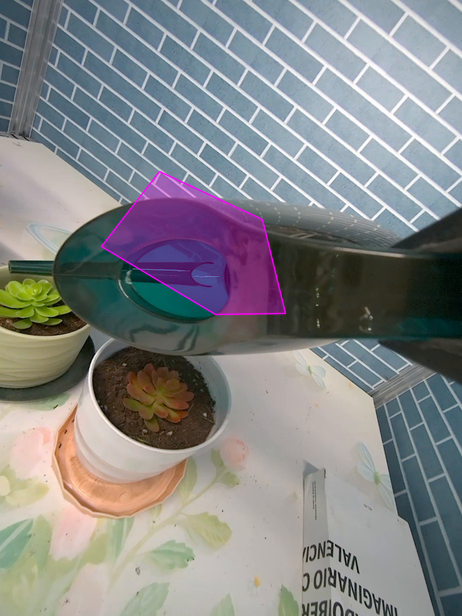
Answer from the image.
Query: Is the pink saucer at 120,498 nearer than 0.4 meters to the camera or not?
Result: Yep.
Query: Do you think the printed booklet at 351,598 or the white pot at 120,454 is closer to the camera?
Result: The white pot.
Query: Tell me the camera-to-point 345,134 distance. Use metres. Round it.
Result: 0.54 meters.
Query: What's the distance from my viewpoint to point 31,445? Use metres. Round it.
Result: 0.26 meters.
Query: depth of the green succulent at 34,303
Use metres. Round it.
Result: 0.26 meters.
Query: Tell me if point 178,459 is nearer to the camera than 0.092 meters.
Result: Nope.
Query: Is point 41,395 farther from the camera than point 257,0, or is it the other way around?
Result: Point 257,0.
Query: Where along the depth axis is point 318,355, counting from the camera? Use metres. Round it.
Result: 0.75 meters.
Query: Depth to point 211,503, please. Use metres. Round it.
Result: 0.31 meters.
